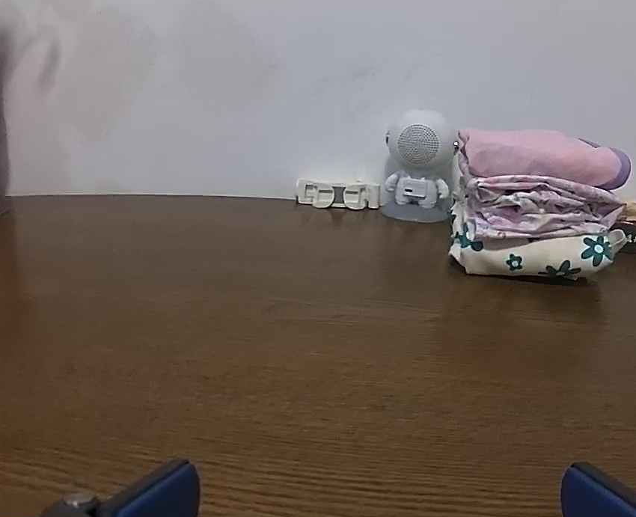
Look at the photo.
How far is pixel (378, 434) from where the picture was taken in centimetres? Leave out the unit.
25.9

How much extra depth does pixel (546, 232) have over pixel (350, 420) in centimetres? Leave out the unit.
18.0

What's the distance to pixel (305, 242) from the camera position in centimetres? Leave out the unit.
55.8

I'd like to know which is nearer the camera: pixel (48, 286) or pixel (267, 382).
pixel (267, 382)

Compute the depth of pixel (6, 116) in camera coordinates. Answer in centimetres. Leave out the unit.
77.3

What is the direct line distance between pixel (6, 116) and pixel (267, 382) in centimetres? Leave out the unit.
73.6

